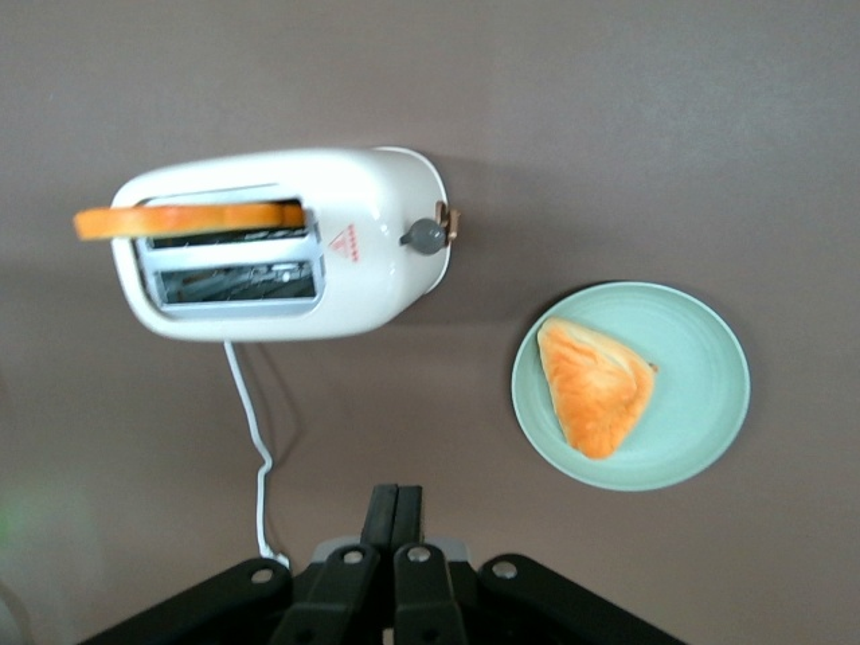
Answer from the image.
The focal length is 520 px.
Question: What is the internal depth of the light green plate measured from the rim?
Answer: 0.5 inches

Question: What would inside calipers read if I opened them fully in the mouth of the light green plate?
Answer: 7.5 inches

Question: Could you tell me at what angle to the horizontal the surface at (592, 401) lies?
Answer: 10°

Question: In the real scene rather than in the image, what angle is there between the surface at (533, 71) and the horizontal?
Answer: 0°

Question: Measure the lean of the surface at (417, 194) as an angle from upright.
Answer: 1°

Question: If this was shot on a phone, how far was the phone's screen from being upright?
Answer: 69°

